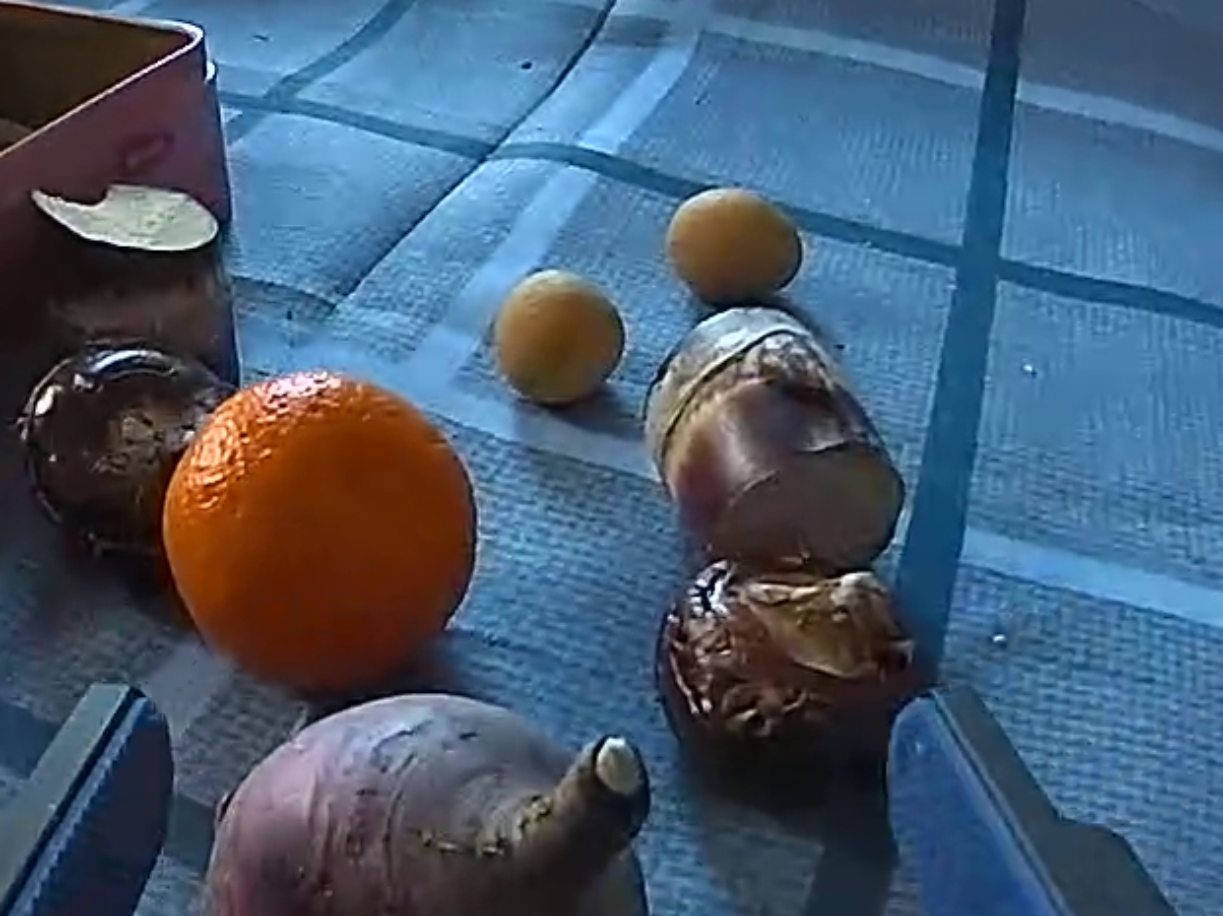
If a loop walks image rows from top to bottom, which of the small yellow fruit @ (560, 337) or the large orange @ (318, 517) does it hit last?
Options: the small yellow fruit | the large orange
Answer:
the large orange
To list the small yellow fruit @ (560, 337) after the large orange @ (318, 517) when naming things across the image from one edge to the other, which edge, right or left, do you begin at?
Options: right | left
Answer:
left
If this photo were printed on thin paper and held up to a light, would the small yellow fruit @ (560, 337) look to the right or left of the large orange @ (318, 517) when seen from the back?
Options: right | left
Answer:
left
